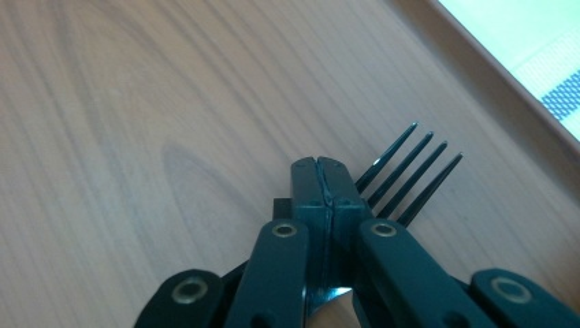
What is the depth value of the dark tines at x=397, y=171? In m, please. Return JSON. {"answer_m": 0.113}
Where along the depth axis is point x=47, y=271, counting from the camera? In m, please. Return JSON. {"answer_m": 0.115}
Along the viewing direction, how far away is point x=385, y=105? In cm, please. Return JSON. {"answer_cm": 12.0}
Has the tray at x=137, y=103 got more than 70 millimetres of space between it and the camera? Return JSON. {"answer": true}
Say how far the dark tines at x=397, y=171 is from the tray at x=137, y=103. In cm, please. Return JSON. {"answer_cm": 11.1}
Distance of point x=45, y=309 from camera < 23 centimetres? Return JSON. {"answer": true}
